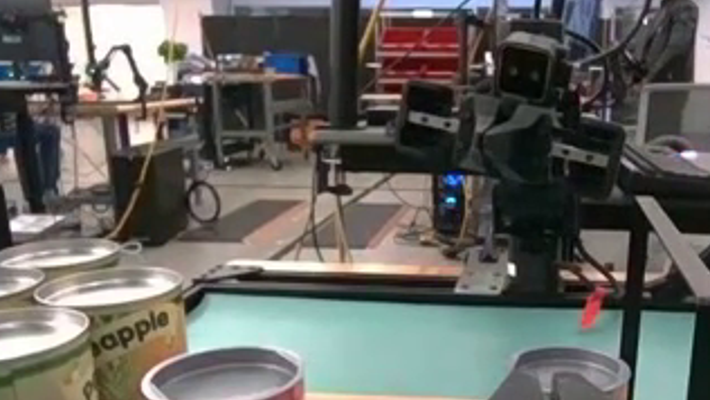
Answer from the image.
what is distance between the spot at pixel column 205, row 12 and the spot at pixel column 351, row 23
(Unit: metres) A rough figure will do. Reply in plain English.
It comes to 4.5 meters.
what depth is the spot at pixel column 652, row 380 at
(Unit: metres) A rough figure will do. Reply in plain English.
The depth is 0.6 meters.
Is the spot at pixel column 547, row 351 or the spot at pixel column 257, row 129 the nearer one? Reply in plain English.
The spot at pixel column 547, row 351.
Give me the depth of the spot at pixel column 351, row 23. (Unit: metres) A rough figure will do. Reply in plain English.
Approximately 1.2 meters.
